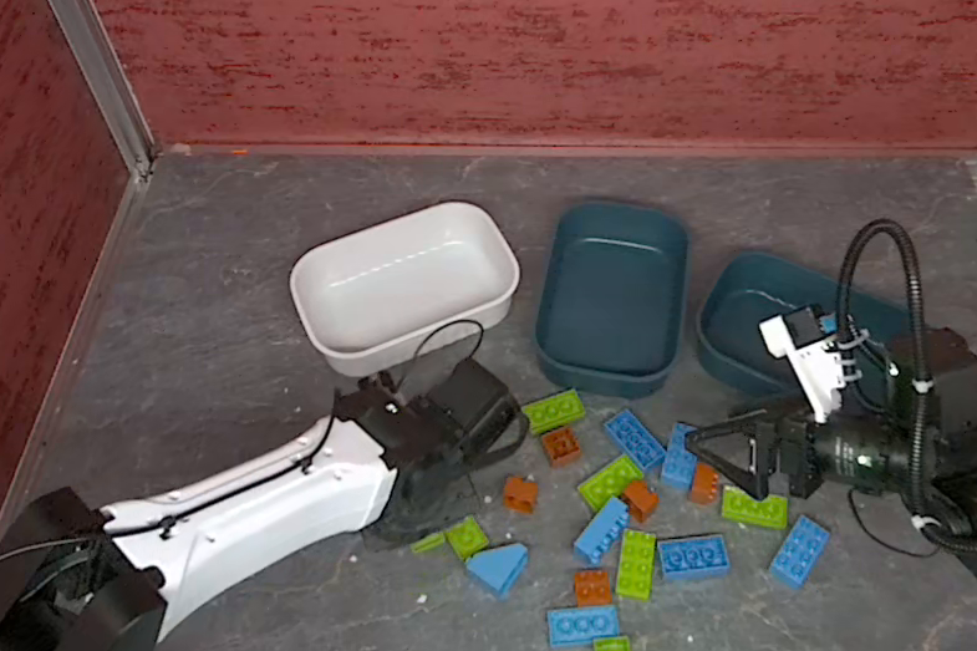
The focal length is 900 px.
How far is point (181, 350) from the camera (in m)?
1.043
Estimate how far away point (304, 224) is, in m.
1.169
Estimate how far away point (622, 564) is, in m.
0.874
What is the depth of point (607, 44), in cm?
114.3
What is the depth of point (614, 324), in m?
1.040
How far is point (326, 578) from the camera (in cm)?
87.1
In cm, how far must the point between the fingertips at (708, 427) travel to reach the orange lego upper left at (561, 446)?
21.3
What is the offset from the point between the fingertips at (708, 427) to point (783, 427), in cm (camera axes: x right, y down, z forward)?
4.1, -1.8, -8.8
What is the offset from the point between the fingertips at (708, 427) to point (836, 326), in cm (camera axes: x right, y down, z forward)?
8.7, -9.6, -7.6
